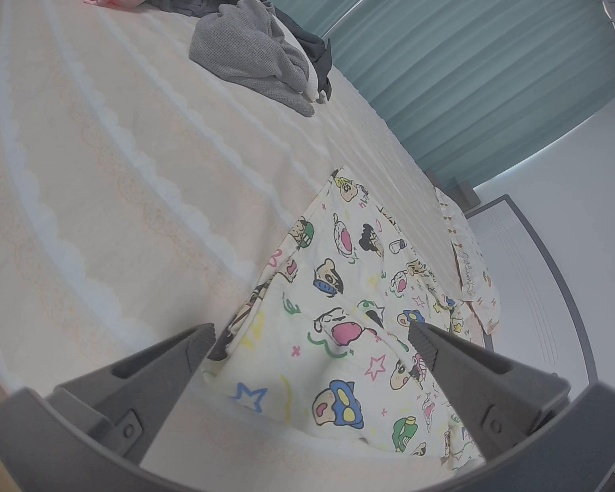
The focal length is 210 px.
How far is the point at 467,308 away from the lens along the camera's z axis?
0.47m

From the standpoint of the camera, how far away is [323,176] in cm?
27.1

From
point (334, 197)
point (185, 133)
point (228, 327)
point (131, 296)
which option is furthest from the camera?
point (334, 197)

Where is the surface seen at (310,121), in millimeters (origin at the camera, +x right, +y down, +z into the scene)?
(5, -222, 329)

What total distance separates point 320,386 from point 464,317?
0.50 m

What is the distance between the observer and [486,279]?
0.64m

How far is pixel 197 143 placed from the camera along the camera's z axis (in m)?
0.16

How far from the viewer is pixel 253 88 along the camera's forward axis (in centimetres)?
25.0

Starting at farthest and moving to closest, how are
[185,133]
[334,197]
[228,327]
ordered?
[334,197] → [185,133] → [228,327]

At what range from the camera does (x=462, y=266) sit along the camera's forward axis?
682mm

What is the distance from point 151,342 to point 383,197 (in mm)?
429

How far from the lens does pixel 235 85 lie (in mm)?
228

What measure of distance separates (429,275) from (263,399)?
1.187ft

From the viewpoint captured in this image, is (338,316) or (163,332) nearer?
(163,332)

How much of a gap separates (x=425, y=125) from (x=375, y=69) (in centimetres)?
53.5

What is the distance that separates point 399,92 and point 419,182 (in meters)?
0.76

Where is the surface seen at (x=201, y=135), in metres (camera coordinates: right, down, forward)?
(-0.100, -0.101, 0.163)

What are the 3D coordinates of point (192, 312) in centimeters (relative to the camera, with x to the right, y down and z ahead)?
(-6.9, 4.1, 11.2)

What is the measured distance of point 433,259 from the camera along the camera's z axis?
1.630 feet

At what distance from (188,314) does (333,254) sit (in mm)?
153

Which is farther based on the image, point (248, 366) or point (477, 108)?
point (477, 108)

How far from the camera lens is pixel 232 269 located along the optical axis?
14.1 cm

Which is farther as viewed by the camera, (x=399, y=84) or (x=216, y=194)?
(x=399, y=84)
